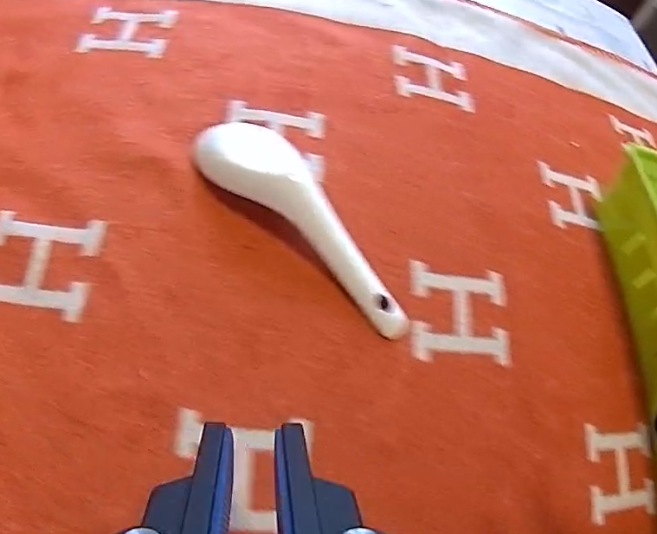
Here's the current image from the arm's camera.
- sensor-to-orange cloth seen at x=66, y=391 distance: 165 mm.
- line length the orange cloth seen at x=66, y=391 to the green tray seen at x=633, y=270: 270 mm.
- depth excess of point x=307, y=223 over point x=244, y=500: 45 mm.
- depth reading for the white spoon seen at x=299, y=209: 210 mm.
- closer: point x=400, y=442 or point x=82, y=11: Point x=400, y=442.
- more distant: point x=648, y=399 or point x=238, y=488: Point x=648, y=399.
- the green tray seen at x=633, y=270 camera distance: 251 mm.
